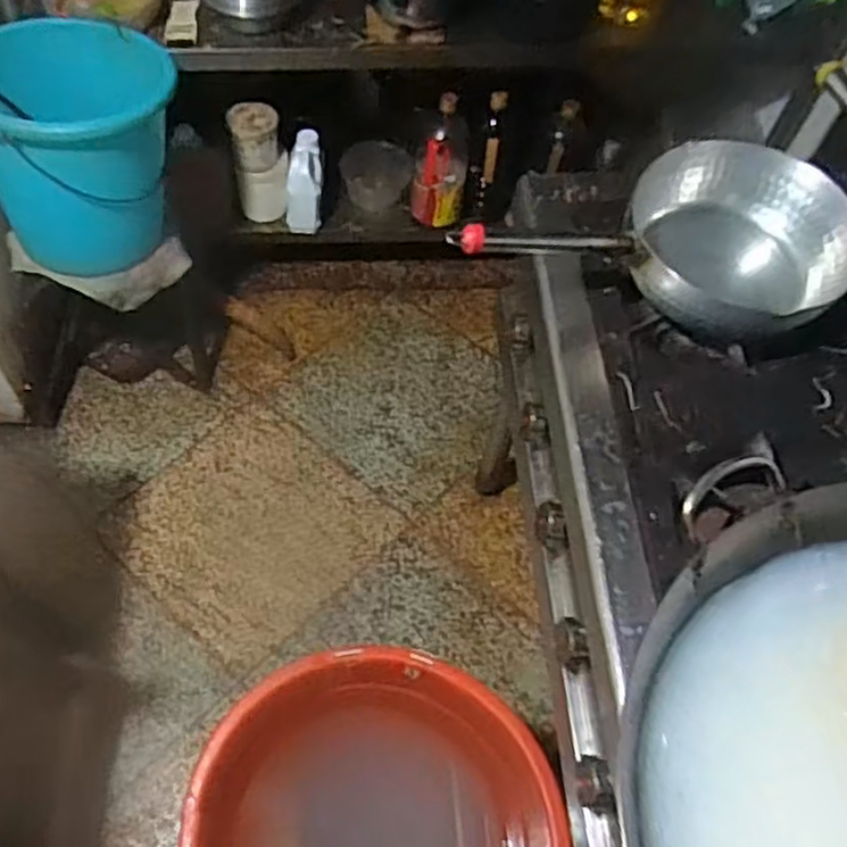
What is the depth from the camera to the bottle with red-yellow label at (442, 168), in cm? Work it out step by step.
Edge pixels: (455, 91), (430, 228)
Physical size across the view ≈ 30.3 cm
Size in the image = √((455 - 430)² + (228 - 91)²) = 139 px
Focal length ≈ 790 px
Depth = focal length × physical size / size in the image = 790 × 30.3 / 139 = 172.2 cm
